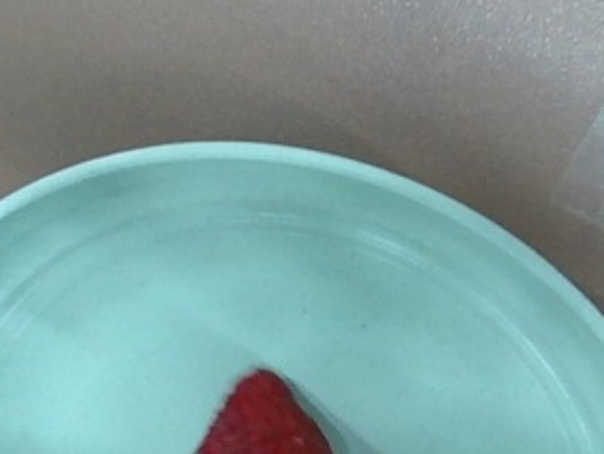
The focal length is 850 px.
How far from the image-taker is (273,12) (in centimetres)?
18.8

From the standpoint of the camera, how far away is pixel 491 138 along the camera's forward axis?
7.21 inches

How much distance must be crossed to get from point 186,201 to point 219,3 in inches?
1.76

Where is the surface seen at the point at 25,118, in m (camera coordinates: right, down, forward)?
(-0.065, -0.025, 0.203)

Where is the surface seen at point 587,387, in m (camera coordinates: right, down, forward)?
(0.060, 0.034, 0.174)

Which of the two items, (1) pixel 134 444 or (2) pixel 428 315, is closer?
(2) pixel 428 315

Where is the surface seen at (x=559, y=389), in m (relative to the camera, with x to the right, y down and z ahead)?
(0.056, 0.035, 0.178)

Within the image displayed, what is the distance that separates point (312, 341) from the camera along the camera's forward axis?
0.19 meters

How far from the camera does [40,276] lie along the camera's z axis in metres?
0.19

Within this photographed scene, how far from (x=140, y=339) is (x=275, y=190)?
52 millimetres

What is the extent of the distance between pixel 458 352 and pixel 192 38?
91 millimetres

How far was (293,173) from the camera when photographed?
0.17 metres

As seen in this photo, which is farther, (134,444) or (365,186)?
(134,444)

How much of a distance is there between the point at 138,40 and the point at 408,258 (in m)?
0.08

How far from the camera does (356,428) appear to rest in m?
0.19

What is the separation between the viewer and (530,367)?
0.18 meters

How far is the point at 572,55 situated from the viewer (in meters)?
0.18

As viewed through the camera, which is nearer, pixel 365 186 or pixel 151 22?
pixel 365 186

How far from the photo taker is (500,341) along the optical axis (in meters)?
0.18

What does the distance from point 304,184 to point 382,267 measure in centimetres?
2.6

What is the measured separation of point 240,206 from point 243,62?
0.03 m
